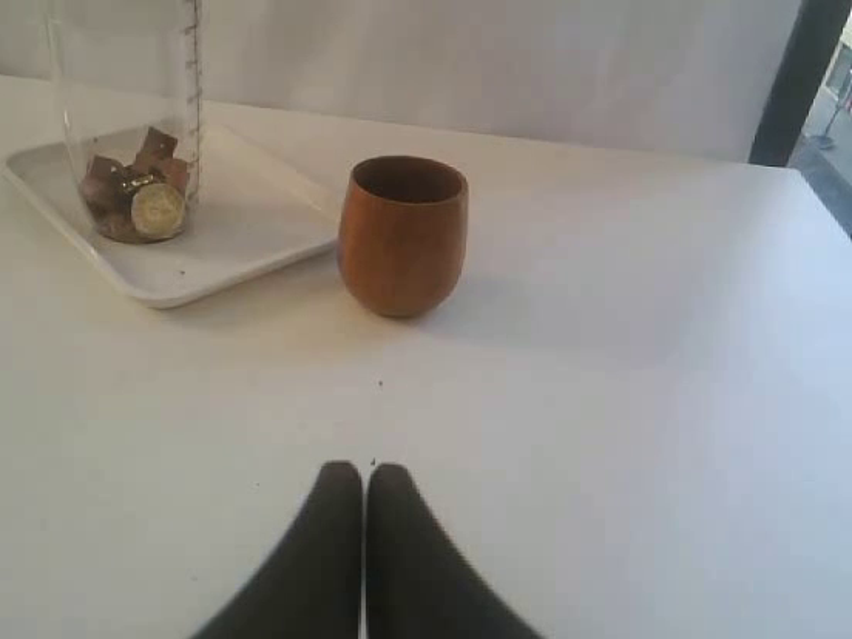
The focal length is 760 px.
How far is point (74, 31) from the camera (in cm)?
40.7
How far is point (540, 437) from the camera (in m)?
0.370
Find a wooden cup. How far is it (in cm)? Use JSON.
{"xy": [405, 219], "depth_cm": 39.6}
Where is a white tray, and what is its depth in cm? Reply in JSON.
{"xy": [263, 216], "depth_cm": 53.9}
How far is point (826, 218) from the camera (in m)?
0.600
